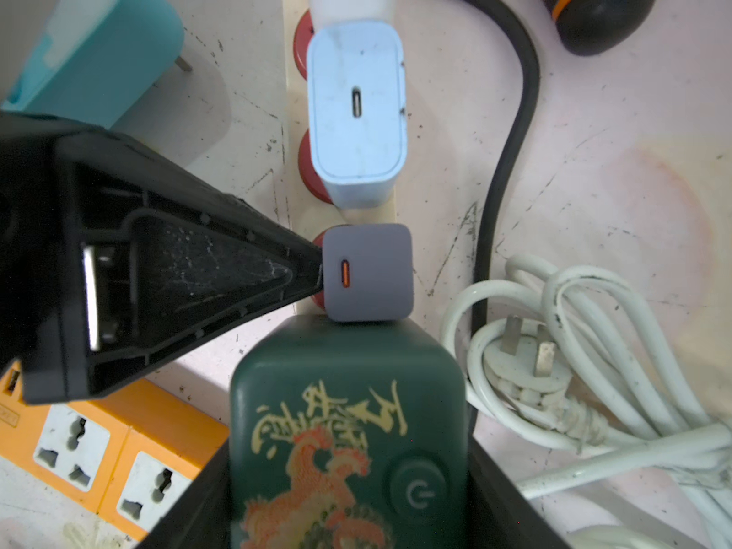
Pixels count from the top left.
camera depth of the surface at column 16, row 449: 14.5 centimeters
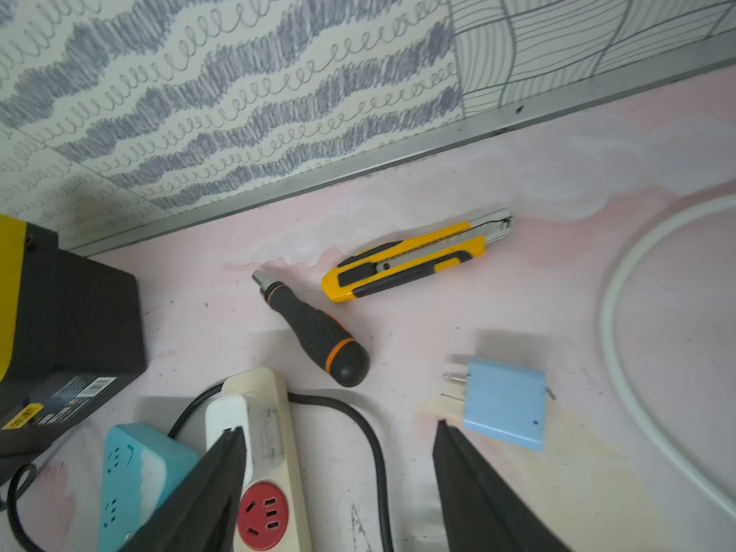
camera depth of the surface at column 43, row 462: 37.2 centimeters
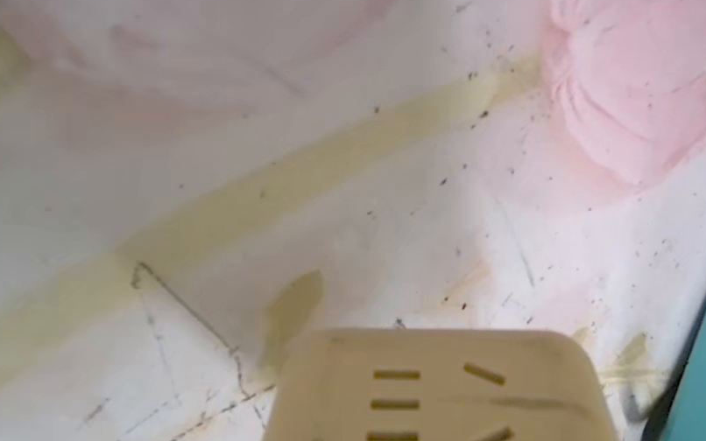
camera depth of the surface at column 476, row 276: 17.7 centimeters
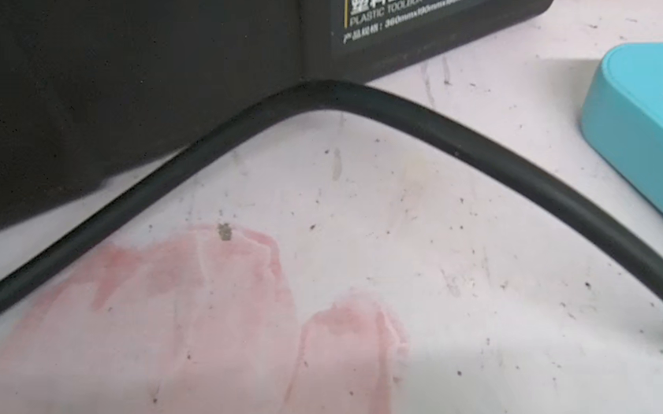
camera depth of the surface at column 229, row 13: 15.3 centimeters
